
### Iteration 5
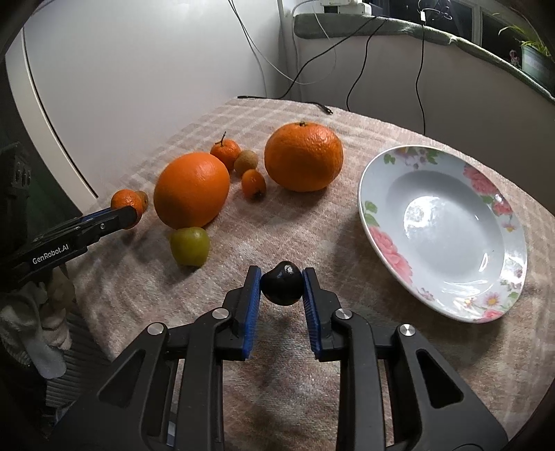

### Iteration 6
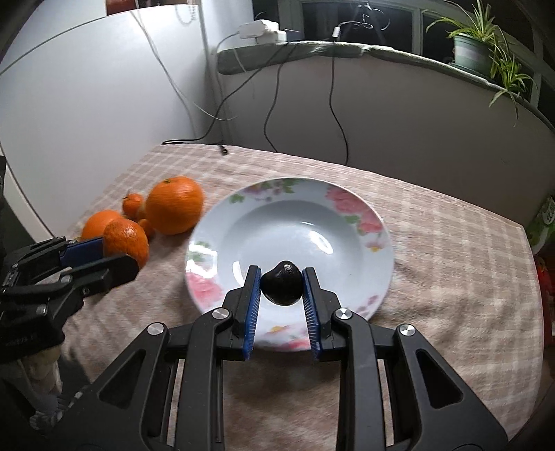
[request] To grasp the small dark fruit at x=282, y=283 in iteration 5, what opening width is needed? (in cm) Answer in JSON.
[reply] {"estimate_cm": 2.4}
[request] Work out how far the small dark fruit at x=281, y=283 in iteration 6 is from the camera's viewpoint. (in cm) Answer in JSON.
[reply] {"estimate_cm": 10.9}
